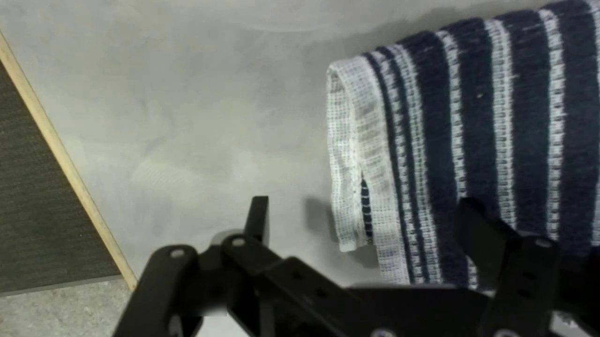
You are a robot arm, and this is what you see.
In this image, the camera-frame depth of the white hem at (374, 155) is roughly 163mm.
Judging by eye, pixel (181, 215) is 208mm from the camera.
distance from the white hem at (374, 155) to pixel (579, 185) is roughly 94mm
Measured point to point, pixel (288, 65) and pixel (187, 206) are 103mm apart.
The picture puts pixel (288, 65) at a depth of 167mm.
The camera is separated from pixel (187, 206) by 205mm.
